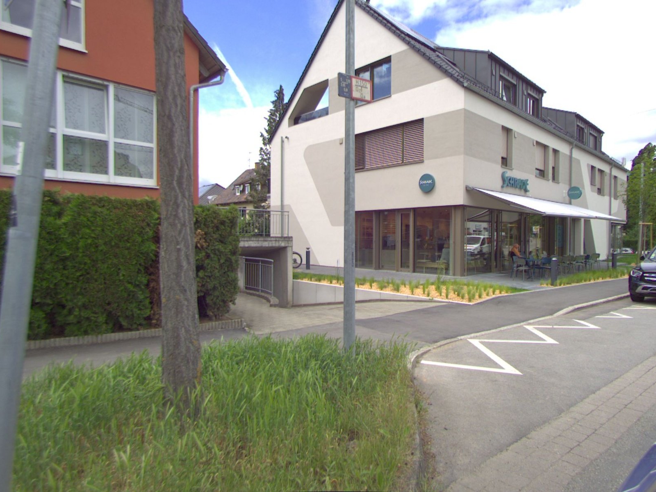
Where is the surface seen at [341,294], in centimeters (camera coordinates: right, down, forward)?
(47, 154, 1335)

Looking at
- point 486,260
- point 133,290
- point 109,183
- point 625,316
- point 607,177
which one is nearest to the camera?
point 133,290

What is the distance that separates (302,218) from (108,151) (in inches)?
521

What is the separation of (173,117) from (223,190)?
5431 centimetres

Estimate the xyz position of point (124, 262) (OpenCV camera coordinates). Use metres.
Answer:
(-2.69, 0.21, 5.50)

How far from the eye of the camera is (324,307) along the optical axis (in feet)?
36.7

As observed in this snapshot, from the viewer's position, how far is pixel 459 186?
1513 centimetres

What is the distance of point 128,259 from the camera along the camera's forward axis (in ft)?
18.1

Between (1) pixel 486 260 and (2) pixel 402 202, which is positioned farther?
(1) pixel 486 260

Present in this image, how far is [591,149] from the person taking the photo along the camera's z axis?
2549cm

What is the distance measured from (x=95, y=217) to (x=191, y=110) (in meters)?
3.62

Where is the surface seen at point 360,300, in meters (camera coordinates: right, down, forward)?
(1.01, 1.63, 12.59)

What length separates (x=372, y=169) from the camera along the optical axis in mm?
18300

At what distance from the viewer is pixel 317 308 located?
1150 centimetres

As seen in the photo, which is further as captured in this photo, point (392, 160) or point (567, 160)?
point (567, 160)

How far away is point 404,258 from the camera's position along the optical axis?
1987 cm

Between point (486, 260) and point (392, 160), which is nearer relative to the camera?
point (392, 160)

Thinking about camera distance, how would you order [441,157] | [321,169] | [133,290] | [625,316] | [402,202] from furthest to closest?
[321,169], [402,202], [441,157], [625,316], [133,290]

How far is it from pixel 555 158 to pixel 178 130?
24066 millimetres

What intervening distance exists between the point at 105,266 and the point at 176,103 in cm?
372

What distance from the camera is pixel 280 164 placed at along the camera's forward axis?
23.5 meters

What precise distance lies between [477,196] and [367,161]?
5.47 m

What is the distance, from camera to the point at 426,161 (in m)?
16.2
